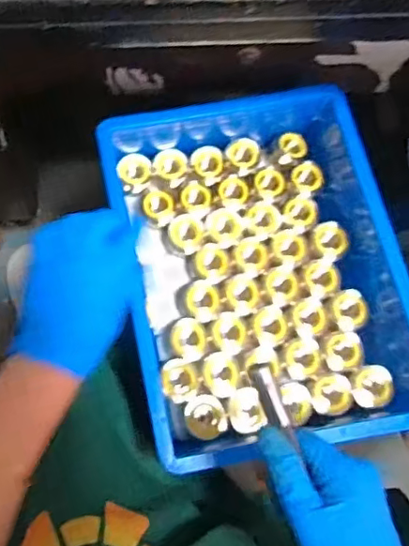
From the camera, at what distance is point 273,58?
58.2cm

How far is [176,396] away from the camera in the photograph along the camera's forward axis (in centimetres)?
55.1

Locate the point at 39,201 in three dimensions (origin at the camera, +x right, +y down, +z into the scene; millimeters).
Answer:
(-285, -124, 896)

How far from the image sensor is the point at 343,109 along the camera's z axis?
0.57 meters

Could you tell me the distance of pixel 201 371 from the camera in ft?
1.81

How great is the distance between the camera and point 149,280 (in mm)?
590

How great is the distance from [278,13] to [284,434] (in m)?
0.29

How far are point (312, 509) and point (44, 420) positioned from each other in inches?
7.04

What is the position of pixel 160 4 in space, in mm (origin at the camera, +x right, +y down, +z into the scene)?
(-31, -189, 367)

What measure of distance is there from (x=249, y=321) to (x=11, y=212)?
499mm

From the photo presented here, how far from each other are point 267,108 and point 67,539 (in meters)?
0.49

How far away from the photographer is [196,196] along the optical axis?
0.60m

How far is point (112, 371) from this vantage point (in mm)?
541

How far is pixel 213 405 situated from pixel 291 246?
0.19 meters

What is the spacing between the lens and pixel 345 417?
1.888 feet

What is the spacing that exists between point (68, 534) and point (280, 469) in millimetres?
210

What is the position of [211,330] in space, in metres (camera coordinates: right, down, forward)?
(0.004, 0.057, 0.566)

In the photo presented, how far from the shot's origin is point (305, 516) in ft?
1.14
